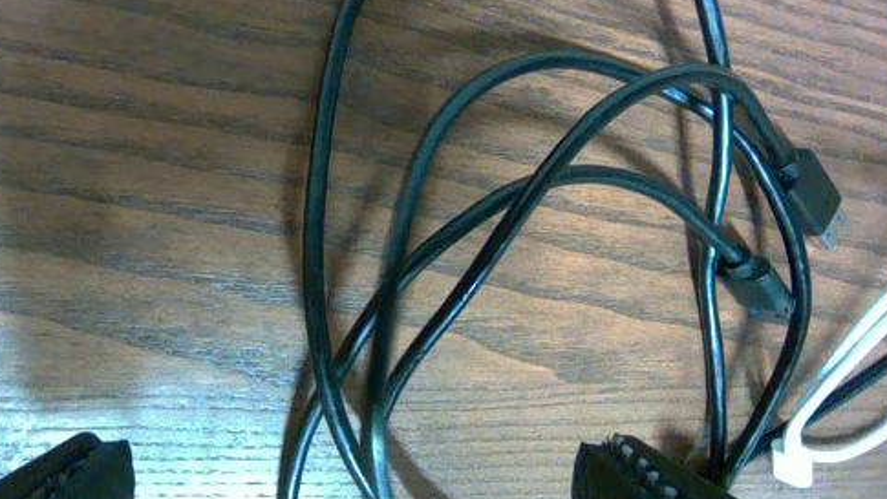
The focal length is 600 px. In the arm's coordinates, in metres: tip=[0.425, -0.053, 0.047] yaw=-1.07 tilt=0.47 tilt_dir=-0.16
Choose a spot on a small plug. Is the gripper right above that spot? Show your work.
Small plug: at (752, 280)
Where the gripper would land: (288, 376)
Error right in the image ≈ 0.137 m
Error up in the image ≈ 0.021 m
Image right, in the arm's axes = (cos(yaw), sin(yaw)) = (cos(-1.07), sin(-1.07)) = (0.480, -0.877)
Image up, in the arm's axes = (-sin(yaw), cos(yaw)) = (0.877, 0.480)
Move = error right × image right + error up × image up = 0.137 × (0.480, -0.877) + 0.021 × (0.877, 0.480) = (0.084, -0.110) m
Goal = tip + move = (0.425, -0.053) + (0.084, -0.110) = (0.509, -0.163) m
Distance to move = √(0.084² + (-0.110)²) = 0.138 m
Lined up (within 0.02 m)? 0.138 ≥ 0.02, so no
